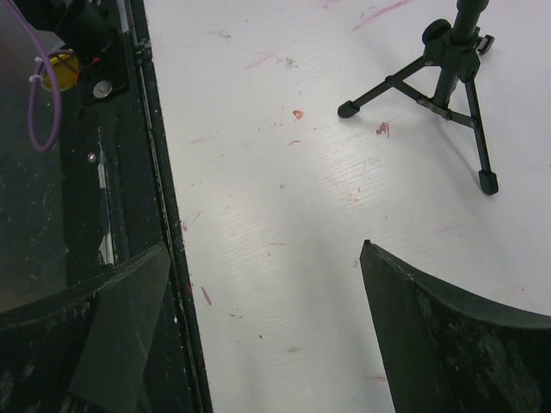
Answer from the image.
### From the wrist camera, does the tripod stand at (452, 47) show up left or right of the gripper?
Right

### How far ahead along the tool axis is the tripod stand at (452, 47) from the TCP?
6.5 in

